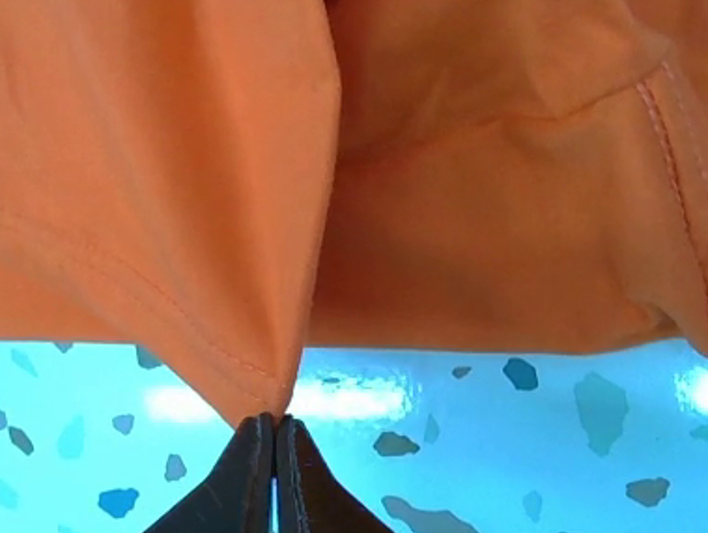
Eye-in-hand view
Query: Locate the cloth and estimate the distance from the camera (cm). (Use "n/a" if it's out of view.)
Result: column 137, row 144, 19 centimetres
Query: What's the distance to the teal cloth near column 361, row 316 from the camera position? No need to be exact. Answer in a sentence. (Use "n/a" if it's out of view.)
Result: n/a
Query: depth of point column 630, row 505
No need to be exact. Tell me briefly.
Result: Somewhere near 19 centimetres.
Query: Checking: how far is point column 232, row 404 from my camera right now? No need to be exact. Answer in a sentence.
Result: It's roughly 18 centimetres from the lens.
